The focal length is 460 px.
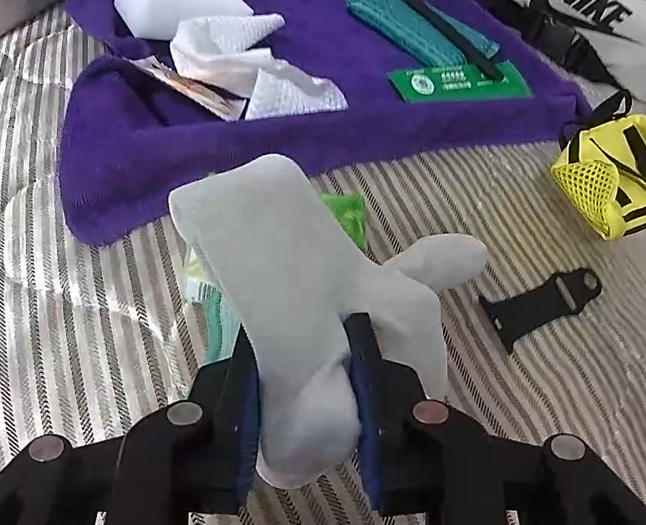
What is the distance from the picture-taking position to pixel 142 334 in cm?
17.5

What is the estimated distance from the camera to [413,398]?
3.40 inches

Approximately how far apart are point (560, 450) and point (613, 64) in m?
0.54

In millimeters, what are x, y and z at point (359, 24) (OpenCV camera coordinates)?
(33, -197, 342)

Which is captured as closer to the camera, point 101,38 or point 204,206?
point 204,206

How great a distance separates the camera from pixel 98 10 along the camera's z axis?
23.3 centimetres

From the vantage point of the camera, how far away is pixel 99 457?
0.233ft

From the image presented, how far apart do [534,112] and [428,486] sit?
29.4 centimetres

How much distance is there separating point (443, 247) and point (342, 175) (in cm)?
9.2

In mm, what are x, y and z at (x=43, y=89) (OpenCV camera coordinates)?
(-179, -106, 234)

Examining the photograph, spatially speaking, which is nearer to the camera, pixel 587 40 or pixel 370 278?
pixel 370 278

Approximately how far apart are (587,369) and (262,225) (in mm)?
197

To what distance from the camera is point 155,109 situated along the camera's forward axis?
20.6 centimetres

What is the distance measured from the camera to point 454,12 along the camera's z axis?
379 millimetres

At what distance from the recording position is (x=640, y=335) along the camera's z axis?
0.766 feet

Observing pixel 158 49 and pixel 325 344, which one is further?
pixel 158 49

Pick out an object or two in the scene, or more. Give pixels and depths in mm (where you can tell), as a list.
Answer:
- mint cloth (216,297)
- black strap (534,304): 229 mm
- green card (453,78): 305 mm
- teal cloth (416,30): 327 mm
- purple towel (312,119): 214 mm
- white sponge (172,1): 227 mm

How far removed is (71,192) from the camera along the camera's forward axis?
0.563 ft
